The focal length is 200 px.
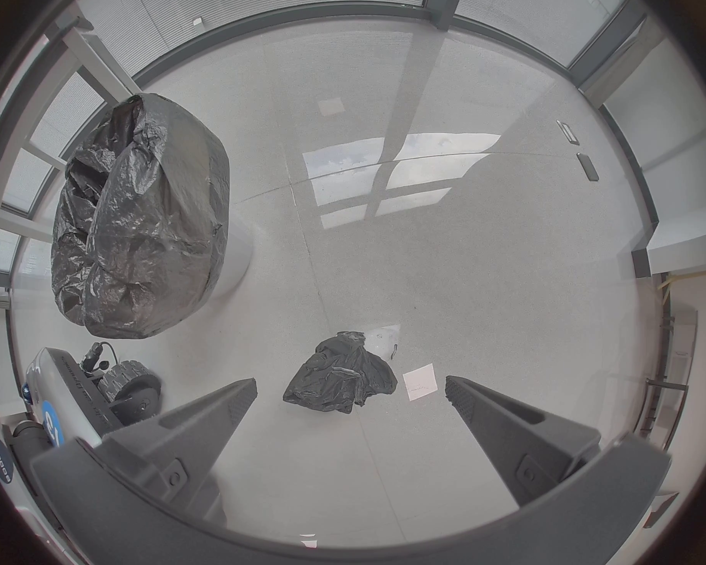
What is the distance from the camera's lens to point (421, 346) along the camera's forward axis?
0.326 metres

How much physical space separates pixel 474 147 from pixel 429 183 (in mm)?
186

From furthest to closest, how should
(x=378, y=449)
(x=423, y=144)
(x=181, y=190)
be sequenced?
(x=423, y=144), (x=378, y=449), (x=181, y=190)

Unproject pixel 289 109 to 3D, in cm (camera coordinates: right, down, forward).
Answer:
(-14.4, -39.6, 35.5)

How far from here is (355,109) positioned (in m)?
0.362

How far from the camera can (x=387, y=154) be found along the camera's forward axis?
0.352 metres

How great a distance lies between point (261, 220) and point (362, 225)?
181mm

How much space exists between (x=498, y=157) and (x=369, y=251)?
16.34 inches

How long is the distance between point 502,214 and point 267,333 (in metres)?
0.520

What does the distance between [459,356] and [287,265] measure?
13.76 inches

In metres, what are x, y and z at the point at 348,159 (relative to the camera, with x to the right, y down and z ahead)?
(-0.007, -0.237, 0.347)

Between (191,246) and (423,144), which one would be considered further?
(423,144)

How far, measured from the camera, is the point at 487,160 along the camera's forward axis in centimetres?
36.6

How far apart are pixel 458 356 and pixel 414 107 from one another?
555 millimetres

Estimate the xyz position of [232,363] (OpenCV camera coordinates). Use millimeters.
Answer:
(-216, 145, 306)

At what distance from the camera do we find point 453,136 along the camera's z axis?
36.7 centimetres

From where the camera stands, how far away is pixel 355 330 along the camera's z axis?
0.324 metres

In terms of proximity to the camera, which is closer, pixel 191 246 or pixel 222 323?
pixel 191 246

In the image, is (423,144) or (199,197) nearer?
(199,197)

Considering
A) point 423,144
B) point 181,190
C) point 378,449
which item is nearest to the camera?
point 181,190

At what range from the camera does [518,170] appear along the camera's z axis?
1.217 feet

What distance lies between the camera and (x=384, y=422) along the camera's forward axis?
31.1cm

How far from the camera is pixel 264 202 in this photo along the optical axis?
0.333 meters
